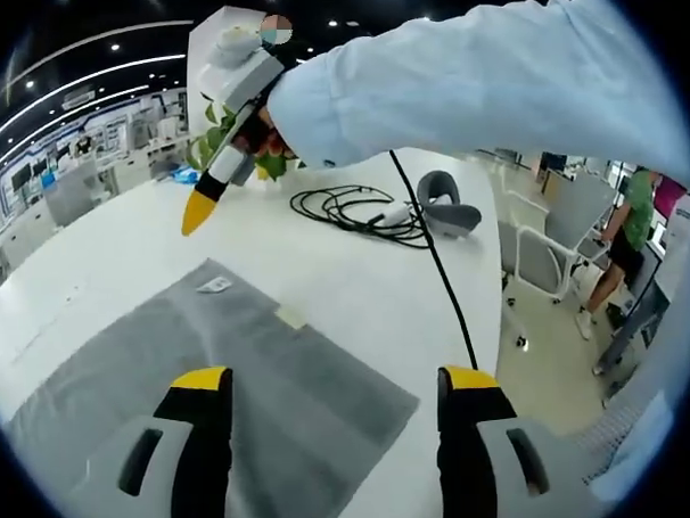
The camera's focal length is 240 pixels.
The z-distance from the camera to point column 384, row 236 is 0.418 m.
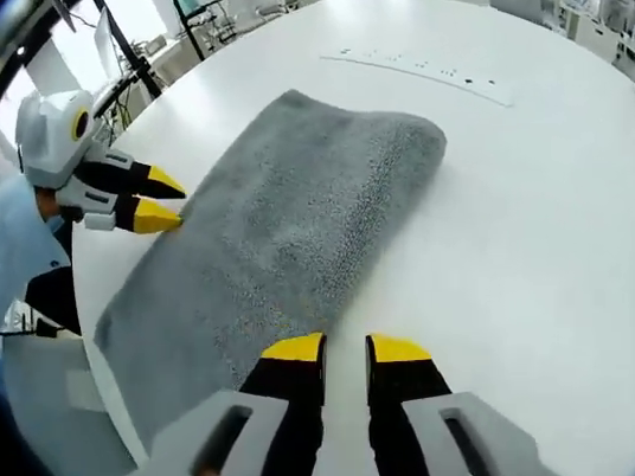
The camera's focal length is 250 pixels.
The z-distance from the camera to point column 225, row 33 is 2.055 m.
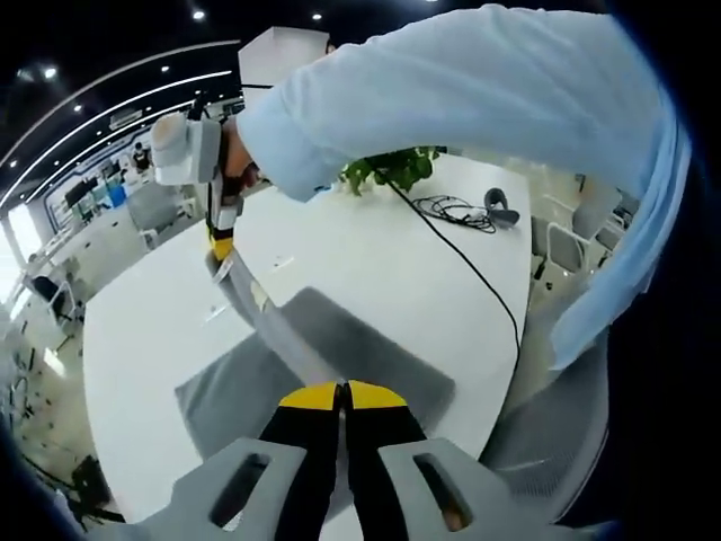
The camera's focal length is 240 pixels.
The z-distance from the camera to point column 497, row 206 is 0.772 m.
